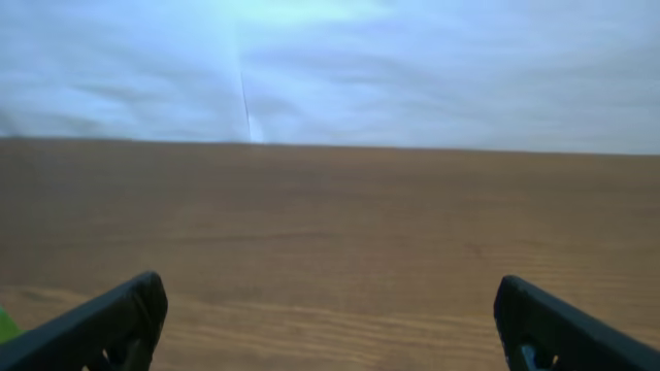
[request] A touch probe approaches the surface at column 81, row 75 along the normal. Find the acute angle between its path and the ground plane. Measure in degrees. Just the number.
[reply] 2
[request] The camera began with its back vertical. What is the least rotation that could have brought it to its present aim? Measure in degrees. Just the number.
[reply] 32
